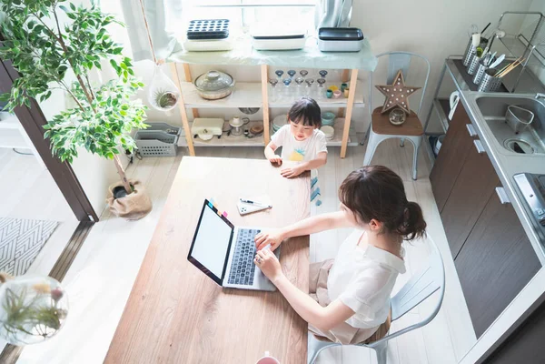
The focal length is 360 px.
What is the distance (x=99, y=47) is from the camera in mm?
1799

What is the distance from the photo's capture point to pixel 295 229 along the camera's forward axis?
4.67 feet

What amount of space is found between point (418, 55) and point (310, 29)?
793mm

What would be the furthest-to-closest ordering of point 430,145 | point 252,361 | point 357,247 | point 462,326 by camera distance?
1. point 430,145
2. point 462,326
3. point 357,247
4. point 252,361

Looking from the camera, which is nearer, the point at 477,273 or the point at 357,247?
the point at 357,247

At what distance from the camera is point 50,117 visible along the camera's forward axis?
2.08 meters

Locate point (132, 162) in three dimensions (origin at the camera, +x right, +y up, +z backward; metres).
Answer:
(-1.17, 0.16, -3.02)

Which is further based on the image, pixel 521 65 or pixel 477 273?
pixel 521 65

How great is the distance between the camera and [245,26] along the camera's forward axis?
260 centimetres

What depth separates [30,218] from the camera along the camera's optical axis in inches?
101

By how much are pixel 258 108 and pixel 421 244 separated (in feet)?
5.31

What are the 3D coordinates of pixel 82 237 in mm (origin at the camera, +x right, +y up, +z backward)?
(-1272, -373, -2418)

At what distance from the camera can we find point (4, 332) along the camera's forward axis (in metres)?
1.20

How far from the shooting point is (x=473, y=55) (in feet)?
7.60

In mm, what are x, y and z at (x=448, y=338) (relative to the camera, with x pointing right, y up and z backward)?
(920, -816, -1895)

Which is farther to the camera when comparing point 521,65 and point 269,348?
point 521,65

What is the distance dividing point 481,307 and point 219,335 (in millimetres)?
1392

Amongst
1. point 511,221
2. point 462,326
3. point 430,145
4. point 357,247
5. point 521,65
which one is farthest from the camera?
point 430,145

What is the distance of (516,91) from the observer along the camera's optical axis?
2201 millimetres

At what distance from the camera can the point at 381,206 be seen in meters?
1.13

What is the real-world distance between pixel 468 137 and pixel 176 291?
5.81ft

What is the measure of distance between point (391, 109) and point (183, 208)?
5.88 feet

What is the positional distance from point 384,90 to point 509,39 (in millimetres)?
918
